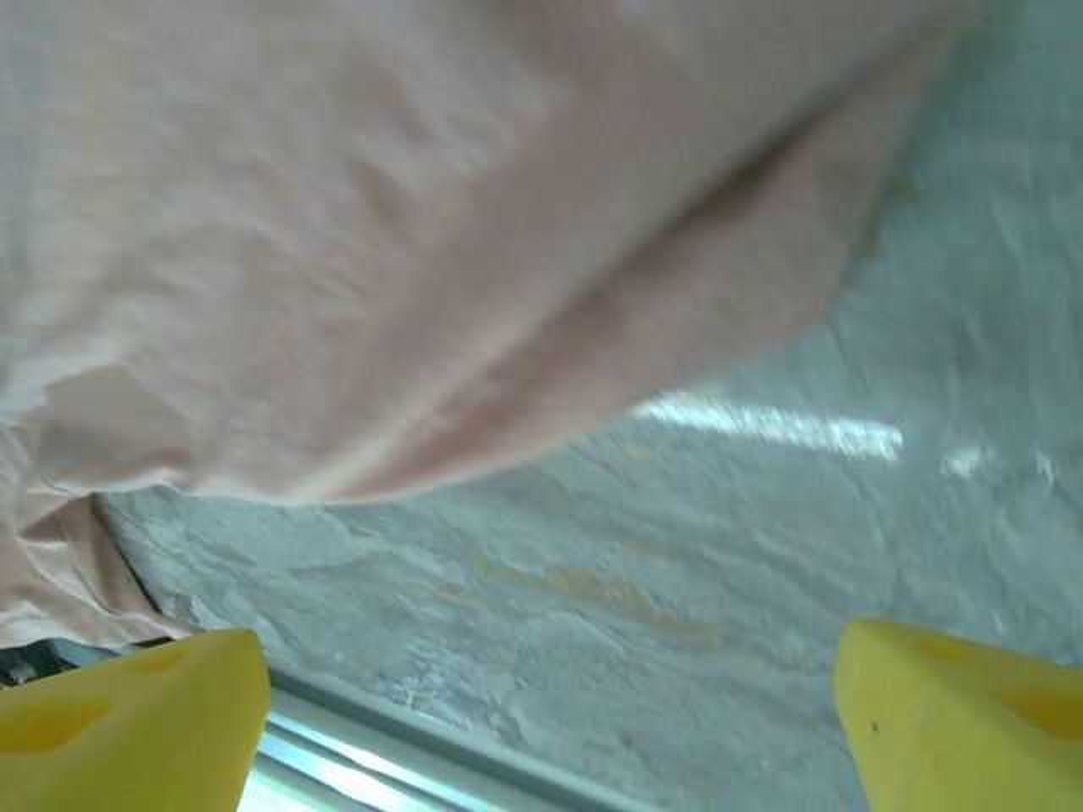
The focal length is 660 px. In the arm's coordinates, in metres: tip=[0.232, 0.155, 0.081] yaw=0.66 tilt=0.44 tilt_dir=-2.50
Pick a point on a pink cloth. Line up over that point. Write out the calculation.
Pink cloth: pixel (335, 249)
Where the gripper would land: (678, 442)
Gap right in the picture ≈ -0.090 m
Gap up in the picture ≈ 0.038 m
Picture right, in the arm's axes = (cos(yaw), sin(yaw)) = (cos(0.66), sin(0.66)) = (0.790, 0.613)
Picture up, in the arm's axes = (-sin(yaw), cos(yaw)) = (-0.613, 0.790)
Move = gap right · picture right + gap up · picture up = -0.090 · (0.790, 0.613) + 0.038 · (-0.613, 0.790) = (-0.094, -0.025) m
Target = tip + move = (0.232, 0.155) + (-0.094, -0.025) = (0.138, 0.130) m
Length of the move = √((-0.094)² + (-0.025)²) = 0.097 m
Lined up before moving (within 0.02 m)? 0.097 ≥ 0.02, so no
